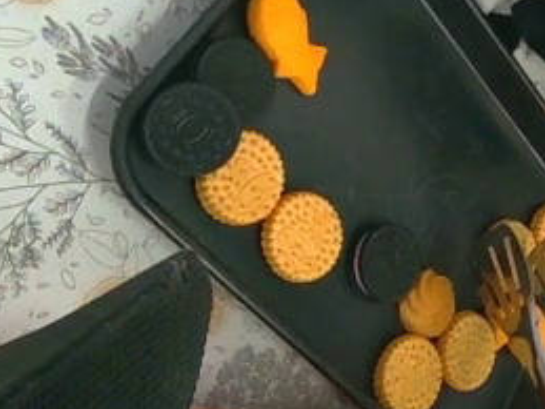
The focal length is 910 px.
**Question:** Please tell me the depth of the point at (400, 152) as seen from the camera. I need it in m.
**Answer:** About 0.546 m.

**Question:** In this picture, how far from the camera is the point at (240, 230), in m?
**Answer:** Approximately 0.484 m.

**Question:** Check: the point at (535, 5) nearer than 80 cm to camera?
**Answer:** yes

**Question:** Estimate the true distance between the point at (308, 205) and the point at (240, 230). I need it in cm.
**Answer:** ~3.8 cm

